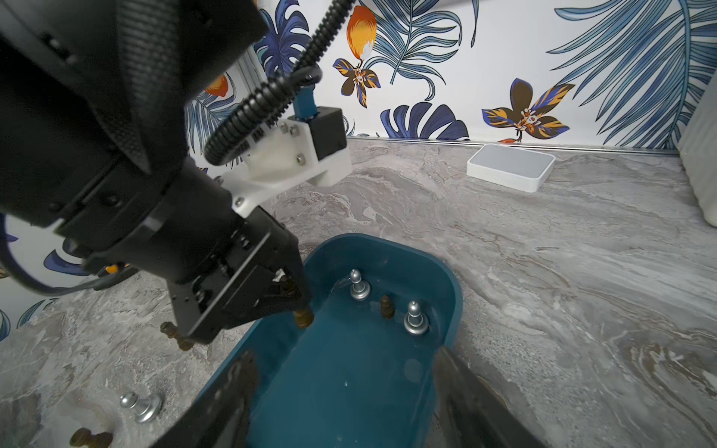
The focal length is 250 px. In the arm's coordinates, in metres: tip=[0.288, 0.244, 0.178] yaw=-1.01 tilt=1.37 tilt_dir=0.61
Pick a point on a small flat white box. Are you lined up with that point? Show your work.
Small flat white box: pixel (510, 166)
Going straight down, the gripper lands: below the picture
Gap right in the picture ~ 0.222 m
Gap up in the picture ~ 0.309 m
Picture right, in the arm's axes = (cos(yaw), sin(yaw)) = (cos(-1.01), sin(-1.01)) = (0.532, -0.847)
Picture up, in the arm's axes = (-sin(yaw), cos(yaw)) = (0.847, 0.532)
Move = gap right * picture right + gap up * picture up = 0.222 * (0.532, -0.847) + 0.309 * (0.847, 0.532) = (0.380, -0.024) m
Target = tip + move = (0.288, 0.244) + (0.380, -0.024) = (0.668, 0.220) m
Distance to move = sqrt(0.380**2 + (-0.024)**2) = 0.381 m
Lined up (within 0.02 m)? 0.381 >= 0.02, so no
